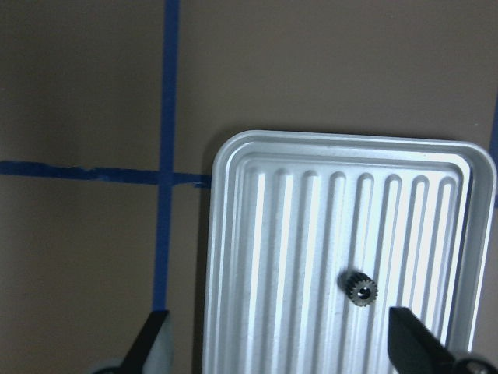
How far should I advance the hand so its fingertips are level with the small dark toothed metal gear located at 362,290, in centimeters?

10.2 cm

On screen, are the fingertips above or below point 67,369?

above

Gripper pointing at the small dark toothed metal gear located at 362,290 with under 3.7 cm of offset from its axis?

no

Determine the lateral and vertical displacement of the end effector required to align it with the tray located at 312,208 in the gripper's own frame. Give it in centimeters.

3.3 cm to the right and 3.1 cm up

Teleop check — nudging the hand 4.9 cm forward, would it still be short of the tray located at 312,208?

yes

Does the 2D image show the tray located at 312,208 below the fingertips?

no

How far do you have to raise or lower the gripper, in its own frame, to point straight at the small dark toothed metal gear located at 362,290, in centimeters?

2.9 cm down

